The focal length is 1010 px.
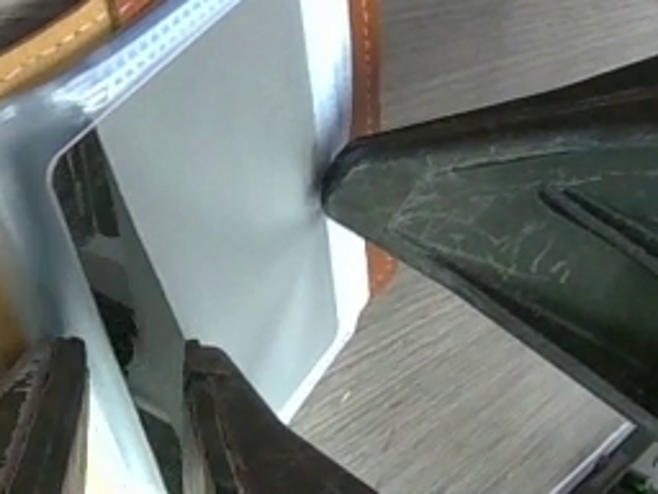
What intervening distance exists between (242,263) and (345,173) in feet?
0.077

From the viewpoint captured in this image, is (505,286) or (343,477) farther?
(505,286)

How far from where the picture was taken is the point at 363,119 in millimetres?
195

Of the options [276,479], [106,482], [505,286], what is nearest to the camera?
[276,479]

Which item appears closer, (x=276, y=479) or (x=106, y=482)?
(x=276, y=479)

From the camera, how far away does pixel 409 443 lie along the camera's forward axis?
0.276m

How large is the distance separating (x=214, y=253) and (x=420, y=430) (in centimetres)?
13.4

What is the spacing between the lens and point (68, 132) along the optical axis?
0.129 meters

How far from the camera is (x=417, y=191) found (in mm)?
175

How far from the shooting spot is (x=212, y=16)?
0.145 m

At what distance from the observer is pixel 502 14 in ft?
0.788

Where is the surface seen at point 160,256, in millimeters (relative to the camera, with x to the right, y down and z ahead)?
(-25, 1, 151)

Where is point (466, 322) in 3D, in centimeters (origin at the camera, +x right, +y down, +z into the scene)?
(3.6, 2.0, 28.1)

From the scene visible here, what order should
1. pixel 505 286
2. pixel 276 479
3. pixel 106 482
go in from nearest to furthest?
pixel 276 479
pixel 106 482
pixel 505 286

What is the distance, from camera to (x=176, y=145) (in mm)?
147

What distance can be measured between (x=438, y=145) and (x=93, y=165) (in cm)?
6.2

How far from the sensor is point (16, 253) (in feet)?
0.424

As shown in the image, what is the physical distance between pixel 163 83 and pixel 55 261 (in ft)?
0.096

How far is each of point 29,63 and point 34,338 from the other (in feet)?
0.127

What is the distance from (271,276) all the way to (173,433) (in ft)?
0.105

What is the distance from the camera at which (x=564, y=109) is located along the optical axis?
0.174 m

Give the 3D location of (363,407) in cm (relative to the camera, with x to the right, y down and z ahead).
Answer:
(0.7, 3.8, 24.7)
